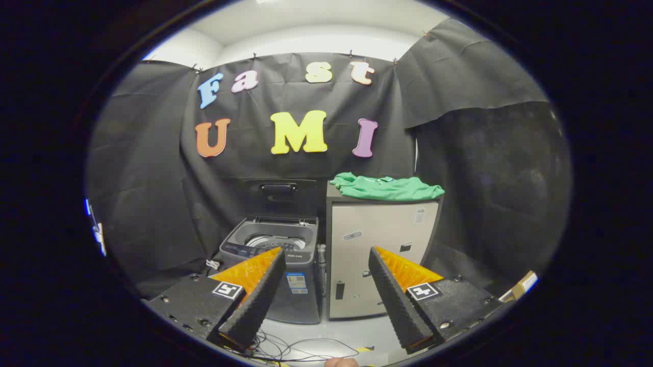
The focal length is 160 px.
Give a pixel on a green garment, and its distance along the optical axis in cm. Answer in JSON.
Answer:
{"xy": [386, 187], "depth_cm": 52.2}

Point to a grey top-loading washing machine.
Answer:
[285, 270]

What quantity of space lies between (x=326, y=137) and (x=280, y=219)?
0.639 meters

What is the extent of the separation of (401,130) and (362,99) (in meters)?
0.375

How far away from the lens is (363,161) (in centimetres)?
106.2

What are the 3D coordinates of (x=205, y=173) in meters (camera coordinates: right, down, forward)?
(-0.959, -0.112, 0.975)

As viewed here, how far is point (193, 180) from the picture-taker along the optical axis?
963 mm

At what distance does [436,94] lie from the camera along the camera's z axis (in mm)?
641

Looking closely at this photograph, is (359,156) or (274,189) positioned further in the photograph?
(359,156)

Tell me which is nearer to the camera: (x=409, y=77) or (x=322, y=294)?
(x=322, y=294)

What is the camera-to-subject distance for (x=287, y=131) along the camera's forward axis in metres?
0.978

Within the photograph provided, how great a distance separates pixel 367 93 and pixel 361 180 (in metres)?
0.864

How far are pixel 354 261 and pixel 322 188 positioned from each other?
25.51 inches

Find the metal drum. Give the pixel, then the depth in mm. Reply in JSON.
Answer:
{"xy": [273, 242], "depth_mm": 732}

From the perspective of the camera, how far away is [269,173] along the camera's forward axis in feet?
3.348

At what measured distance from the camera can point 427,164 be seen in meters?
0.918

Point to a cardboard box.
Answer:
[521,288]

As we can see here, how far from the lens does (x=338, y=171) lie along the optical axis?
3.477ft

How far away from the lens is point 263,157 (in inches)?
39.34

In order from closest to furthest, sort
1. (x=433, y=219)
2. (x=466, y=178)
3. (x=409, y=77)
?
1. (x=433, y=219)
2. (x=466, y=178)
3. (x=409, y=77)

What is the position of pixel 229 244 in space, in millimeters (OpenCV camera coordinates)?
(-406, 268, 521)

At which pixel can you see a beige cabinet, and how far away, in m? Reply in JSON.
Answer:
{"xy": [357, 256], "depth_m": 0.494}
